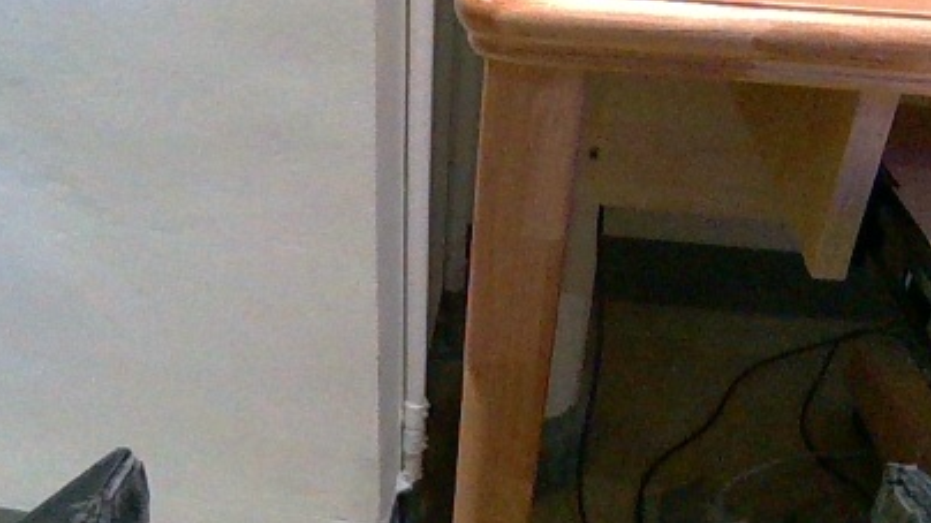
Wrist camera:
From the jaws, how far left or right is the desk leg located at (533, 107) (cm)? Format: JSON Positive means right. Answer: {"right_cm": 3.1}
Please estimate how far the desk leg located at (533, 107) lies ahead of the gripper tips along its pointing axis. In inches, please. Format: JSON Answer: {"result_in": 10.1}
